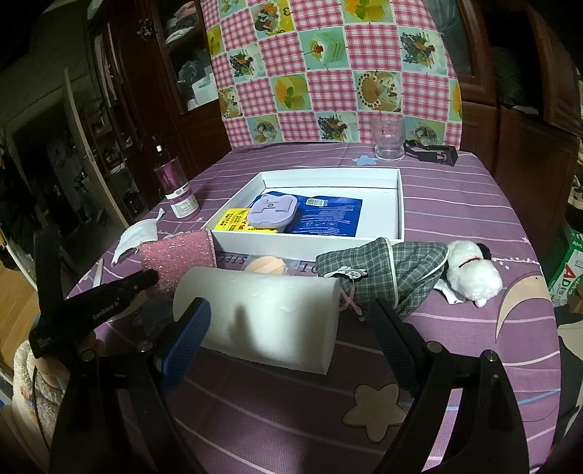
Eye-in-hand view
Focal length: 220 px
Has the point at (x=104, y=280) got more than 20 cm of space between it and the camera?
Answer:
yep
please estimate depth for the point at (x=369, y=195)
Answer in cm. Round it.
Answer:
35 cm
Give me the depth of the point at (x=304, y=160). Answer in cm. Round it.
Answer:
55 cm
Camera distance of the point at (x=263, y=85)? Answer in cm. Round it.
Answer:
56 cm
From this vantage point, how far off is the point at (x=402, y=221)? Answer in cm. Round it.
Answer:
22 cm
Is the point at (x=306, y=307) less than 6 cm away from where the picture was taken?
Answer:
nope
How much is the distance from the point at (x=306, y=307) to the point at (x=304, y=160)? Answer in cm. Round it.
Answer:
48 cm
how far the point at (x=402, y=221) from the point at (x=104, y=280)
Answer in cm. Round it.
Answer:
53 cm
